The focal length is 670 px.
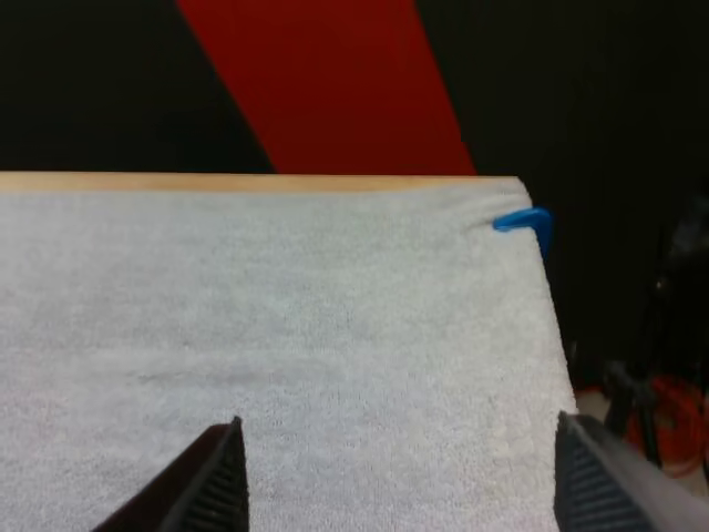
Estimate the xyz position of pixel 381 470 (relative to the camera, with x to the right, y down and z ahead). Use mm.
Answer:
(13, 129, 450)

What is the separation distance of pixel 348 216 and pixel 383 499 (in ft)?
0.961

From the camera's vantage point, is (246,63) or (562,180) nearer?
(246,63)

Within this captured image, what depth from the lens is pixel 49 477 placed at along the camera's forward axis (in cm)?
44.9

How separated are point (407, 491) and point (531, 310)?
195mm

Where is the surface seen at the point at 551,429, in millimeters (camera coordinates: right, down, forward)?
(131, 106, 472)

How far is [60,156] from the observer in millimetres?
1064

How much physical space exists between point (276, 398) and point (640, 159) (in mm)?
755

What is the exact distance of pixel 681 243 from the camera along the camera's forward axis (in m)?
0.854

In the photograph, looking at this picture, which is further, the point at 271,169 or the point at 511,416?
the point at 271,169

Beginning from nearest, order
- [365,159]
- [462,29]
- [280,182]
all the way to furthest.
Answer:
1. [280,182]
2. [462,29]
3. [365,159]

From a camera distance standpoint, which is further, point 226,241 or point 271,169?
point 271,169

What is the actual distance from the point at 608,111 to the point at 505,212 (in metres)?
0.419

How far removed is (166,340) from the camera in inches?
21.03

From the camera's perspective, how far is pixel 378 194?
673mm

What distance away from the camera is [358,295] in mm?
570

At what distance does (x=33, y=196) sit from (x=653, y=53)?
2.547 ft

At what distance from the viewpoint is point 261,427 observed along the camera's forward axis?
475 mm

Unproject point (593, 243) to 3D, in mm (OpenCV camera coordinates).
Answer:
(387, -56, 1138)

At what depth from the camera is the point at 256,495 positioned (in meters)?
0.437

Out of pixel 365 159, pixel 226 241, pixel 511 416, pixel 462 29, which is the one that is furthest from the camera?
pixel 365 159

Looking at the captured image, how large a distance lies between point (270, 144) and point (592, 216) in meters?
0.526

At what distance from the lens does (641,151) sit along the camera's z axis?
1.006m
